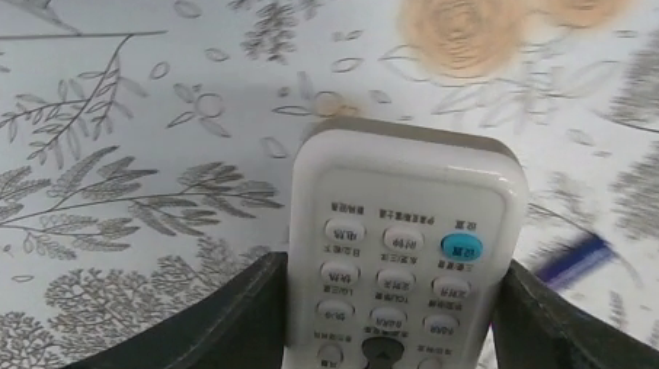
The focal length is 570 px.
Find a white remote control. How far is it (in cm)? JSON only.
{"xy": [409, 214], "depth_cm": 11.9}
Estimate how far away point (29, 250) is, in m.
0.191
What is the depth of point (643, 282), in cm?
22.7
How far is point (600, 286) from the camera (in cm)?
22.5
